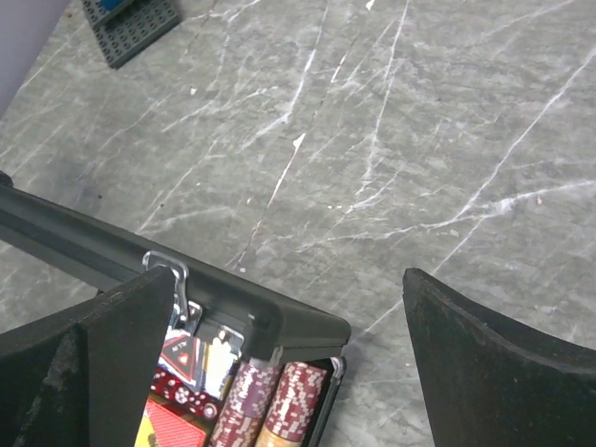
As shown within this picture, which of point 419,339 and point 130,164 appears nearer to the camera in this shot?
point 419,339

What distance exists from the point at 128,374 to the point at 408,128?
1.329ft

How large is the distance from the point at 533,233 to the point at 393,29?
28.2cm

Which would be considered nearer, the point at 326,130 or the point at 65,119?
the point at 326,130

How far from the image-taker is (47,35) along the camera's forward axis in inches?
28.29

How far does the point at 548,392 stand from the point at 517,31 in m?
0.49

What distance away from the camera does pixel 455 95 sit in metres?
0.45

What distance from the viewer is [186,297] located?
0.19m

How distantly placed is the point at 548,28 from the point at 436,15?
119 mm

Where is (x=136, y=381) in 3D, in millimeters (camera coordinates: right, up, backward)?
(-46, -45, -118)

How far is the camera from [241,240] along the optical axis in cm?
48.2

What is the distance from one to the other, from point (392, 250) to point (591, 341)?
189 millimetres

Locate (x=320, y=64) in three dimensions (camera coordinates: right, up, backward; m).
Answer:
(0.027, 0.195, -0.507)

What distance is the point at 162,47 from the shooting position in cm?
59.6

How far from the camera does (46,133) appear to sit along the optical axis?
629mm

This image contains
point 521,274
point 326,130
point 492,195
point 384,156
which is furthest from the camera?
point 326,130

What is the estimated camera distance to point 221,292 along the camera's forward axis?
0.643 feet

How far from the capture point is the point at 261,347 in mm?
196

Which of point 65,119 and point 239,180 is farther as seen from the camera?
point 65,119

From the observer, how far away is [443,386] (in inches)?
4.18

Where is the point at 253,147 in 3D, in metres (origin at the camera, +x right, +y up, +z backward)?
(-0.054, 0.093, -0.507)

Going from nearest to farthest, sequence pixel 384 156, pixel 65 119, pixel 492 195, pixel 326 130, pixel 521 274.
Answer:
pixel 521 274
pixel 492 195
pixel 384 156
pixel 326 130
pixel 65 119

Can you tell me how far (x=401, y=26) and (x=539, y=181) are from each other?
0.24 m
